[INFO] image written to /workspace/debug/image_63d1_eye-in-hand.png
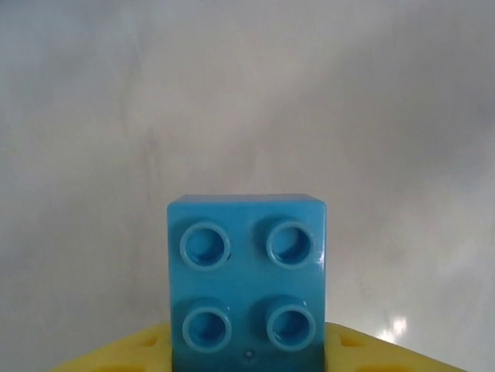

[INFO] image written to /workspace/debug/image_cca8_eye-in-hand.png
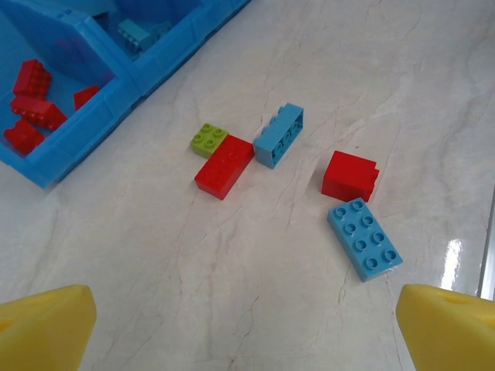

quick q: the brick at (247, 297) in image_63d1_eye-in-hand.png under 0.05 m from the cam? no
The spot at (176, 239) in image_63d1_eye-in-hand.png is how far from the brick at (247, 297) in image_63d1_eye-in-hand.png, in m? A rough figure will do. 0.02 m
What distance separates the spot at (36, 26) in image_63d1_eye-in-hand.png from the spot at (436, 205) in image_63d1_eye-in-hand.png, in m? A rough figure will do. 0.25 m
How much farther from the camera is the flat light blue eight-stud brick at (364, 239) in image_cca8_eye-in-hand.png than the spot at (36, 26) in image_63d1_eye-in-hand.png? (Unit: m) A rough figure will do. 0.04 m
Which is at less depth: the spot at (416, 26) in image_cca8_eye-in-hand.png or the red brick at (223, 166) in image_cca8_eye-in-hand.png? the red brick at (223, 166) in image_cca8_eye-in-hand.png
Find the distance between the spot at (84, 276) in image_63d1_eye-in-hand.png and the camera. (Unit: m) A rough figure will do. 0.18 m
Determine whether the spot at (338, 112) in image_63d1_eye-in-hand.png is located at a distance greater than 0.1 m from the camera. yes
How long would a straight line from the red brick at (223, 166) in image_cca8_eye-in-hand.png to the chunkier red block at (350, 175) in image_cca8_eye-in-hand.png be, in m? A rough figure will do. 0.12 m
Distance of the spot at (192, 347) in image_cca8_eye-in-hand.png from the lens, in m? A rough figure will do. 0.24 m
